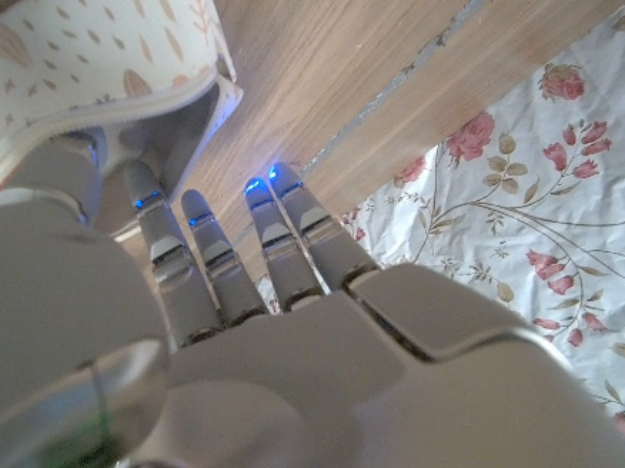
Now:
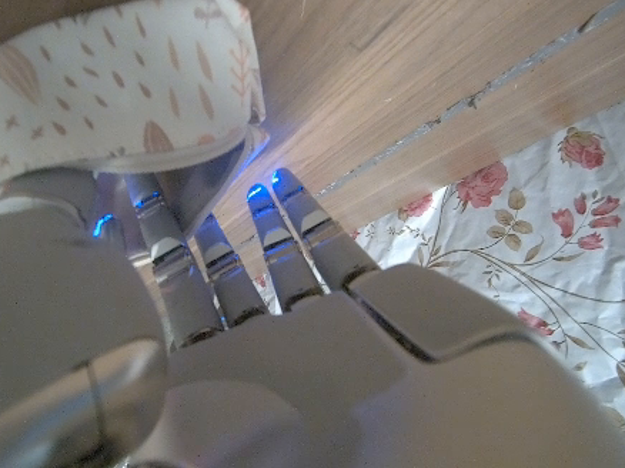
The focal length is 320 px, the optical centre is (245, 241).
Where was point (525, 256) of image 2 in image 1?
[524, 197]
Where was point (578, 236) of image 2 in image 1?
[572, 166]
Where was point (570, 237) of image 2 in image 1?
[564, 169]
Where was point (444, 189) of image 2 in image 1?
[435, 149]
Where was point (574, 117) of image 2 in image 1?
[548, 52]
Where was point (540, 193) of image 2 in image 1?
[528, 133]
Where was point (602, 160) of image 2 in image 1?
[583, 89]
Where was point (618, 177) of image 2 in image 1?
[601, 102]
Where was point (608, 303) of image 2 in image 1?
[613, 226]
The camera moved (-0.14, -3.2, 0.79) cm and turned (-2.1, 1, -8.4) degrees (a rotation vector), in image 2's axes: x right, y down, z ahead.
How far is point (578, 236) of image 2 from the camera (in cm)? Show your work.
Same point in image 1: (572, 166)
Lens distortion: small, but non-square pixels can throw off triangulation
Estimated depth ≈ 36.6 cm
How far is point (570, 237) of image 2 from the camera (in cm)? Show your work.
Same point in image 1: (564, 169)
Lens distortion: small, but non-square pixels can throw off triangulation
Estimated depth ≈ 37.1 cm
